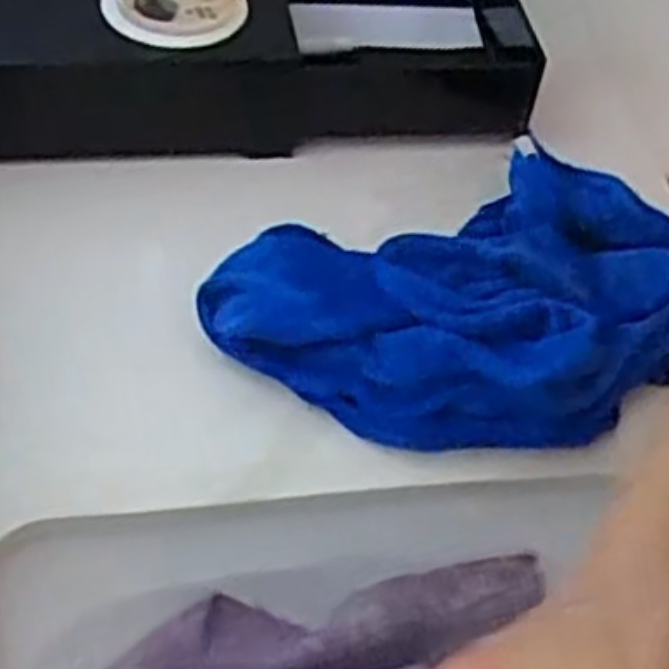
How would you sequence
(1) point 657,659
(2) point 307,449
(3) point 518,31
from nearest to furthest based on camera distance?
(1) point 657,659
(2) point 307,449
(3) point 518,31

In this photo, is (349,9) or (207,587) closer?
(207,587)

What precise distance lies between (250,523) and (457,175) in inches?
10.14

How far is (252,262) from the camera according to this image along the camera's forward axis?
22.66 inches

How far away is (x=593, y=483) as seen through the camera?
0.584m

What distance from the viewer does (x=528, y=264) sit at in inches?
23.42

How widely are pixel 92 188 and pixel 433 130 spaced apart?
21.6 cm

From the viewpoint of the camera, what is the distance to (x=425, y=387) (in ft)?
1.808

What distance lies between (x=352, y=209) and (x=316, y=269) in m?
0.110

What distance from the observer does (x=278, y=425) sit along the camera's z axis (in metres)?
0.564

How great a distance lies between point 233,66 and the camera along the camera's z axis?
650 mm

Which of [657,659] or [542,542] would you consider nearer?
[657,659]

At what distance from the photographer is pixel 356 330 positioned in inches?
21.89

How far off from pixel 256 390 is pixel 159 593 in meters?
0.112

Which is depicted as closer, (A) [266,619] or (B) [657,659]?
(B) [657,659]

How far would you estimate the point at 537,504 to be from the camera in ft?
1.917

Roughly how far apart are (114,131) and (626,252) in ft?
1.005

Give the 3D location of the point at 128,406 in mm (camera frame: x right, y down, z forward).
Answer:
(-105, 36, 567)

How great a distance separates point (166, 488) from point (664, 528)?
254mm

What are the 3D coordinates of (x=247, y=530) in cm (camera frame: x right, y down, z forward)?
(-4.4, 9.8, 56.3)

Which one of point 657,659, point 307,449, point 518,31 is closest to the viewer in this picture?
point 657,659

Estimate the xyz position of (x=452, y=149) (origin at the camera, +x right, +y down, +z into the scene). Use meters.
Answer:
(0.074, -0.116, 0.699)

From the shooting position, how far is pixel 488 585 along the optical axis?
579 millimetres
